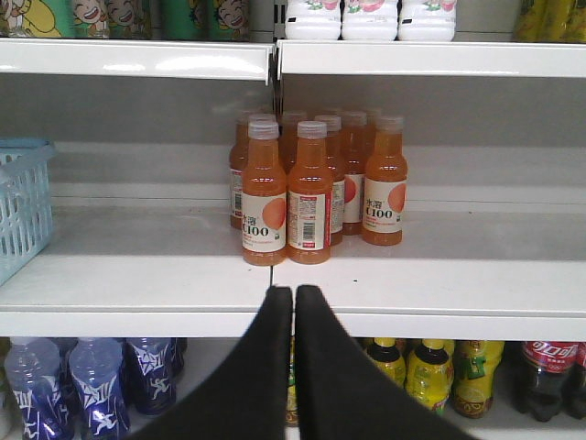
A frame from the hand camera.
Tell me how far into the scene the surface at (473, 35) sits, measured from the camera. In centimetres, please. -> around 75.7 cm
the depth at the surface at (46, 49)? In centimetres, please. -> around 42.2 cm
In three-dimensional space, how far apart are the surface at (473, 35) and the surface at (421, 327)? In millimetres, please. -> around 501 mm
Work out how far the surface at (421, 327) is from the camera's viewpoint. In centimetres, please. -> around 54.1 cm
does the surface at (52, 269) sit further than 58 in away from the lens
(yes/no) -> no
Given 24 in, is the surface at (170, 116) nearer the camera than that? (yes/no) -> no
